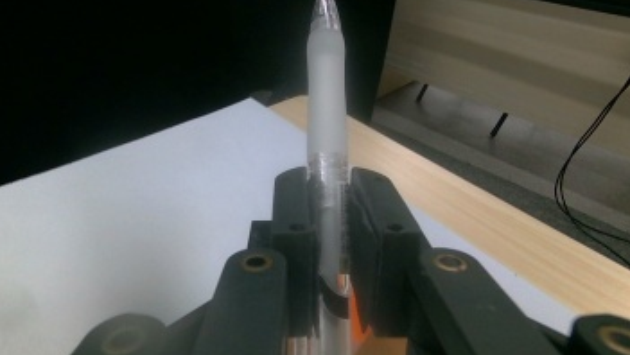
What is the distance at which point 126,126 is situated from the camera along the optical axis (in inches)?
29.35

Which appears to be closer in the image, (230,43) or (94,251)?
(94,251)

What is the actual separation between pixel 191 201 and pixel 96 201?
0.321ft

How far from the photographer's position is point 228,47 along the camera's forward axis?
842 mm

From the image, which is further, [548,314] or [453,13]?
[453,13]

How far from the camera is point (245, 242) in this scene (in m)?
0.343

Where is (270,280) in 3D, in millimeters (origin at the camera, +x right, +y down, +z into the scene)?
(-7, 17, 63)

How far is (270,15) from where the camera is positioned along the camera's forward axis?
887 mm

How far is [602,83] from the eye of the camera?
1181 mm

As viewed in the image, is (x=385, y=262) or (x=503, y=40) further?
(x=503, y=40)

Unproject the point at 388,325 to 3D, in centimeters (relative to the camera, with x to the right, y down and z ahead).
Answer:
(1.4, 2.9, 7.6)

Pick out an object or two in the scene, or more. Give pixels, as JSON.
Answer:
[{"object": "clear frosted pen", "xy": [327, 104]}]

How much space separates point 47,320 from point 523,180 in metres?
1.558

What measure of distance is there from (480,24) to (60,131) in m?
1.306

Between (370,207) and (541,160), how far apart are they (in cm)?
174.5

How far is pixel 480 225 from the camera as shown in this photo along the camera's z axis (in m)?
0.399

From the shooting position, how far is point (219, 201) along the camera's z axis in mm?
385

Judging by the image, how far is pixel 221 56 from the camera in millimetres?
838
